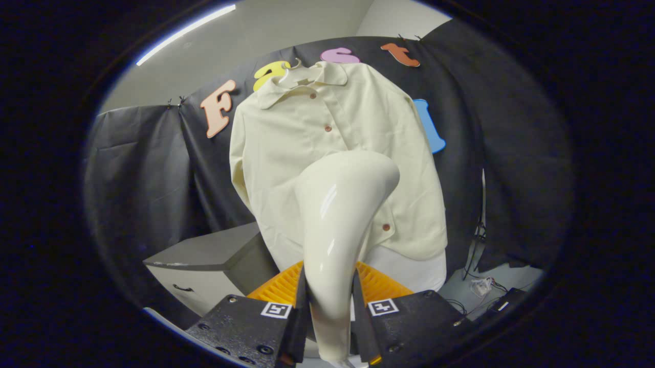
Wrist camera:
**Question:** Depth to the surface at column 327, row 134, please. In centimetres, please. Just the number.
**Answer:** 29.2

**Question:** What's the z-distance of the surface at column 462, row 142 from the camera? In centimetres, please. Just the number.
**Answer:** 57.8

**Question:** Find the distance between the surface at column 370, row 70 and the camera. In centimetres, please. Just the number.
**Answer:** 29.1

